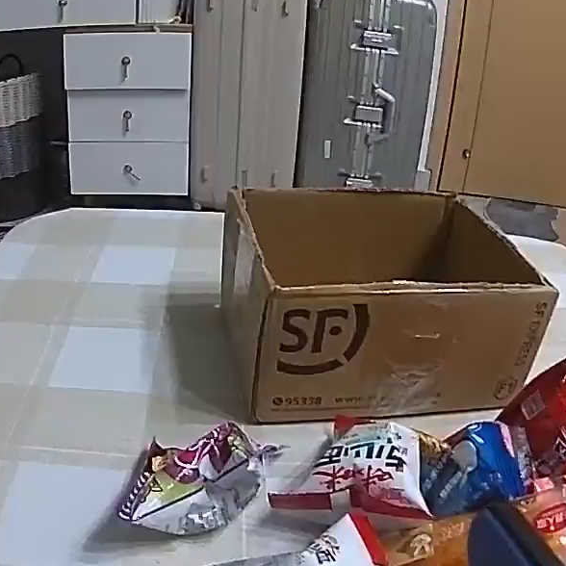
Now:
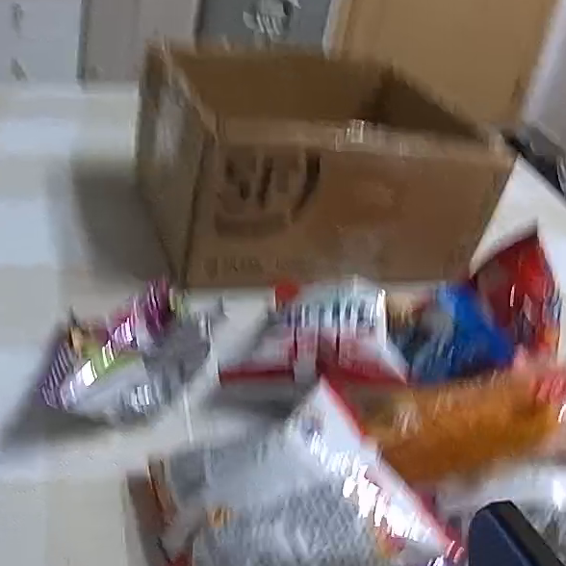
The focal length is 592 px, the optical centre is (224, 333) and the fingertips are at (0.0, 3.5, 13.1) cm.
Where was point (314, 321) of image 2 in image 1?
[350, 460]
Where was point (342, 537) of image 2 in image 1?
out of view
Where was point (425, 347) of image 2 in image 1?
[454, 477]
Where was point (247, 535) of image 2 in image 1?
out of view
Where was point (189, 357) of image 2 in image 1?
[243, 488]
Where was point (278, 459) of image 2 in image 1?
out of view
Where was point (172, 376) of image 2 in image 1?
[229, 503]
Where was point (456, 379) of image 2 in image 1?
[471, 510]
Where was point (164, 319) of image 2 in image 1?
[224, 456]
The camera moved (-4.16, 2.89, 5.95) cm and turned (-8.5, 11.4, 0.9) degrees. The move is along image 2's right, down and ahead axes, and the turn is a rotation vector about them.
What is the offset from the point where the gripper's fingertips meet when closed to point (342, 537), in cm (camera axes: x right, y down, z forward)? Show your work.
Match in image 1: out of view, so can't triangulate
Depth ≈ 21.4 cm
Right of the camera ≈ 4.5 cm
Down from the camera ≈ 7.8 cm
Offset = (right, down, depth) - fingertips = (4.5, 7.8, 21.4) - (0.0, 3.5, 13.1) = (4.5, 4.3, 8.3) cm
Would the fingertips close on that exact spot? no
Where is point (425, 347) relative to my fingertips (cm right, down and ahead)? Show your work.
Match in image 1: (454, 477)
Lens distortion: too large to triangulate
Depth ≈ 31.3 cm
Right of the camera ≈ 11.1 cm
Down from the camera ≈ 0.8 cm
Offset = (right, down, depth) - fingertips = (11.1, 0.8, 31.3) - (0.0, 3.5, 13.1) = (11.1, -2.7, 18.2) cm
Would the fingertips close on that exact spot? no
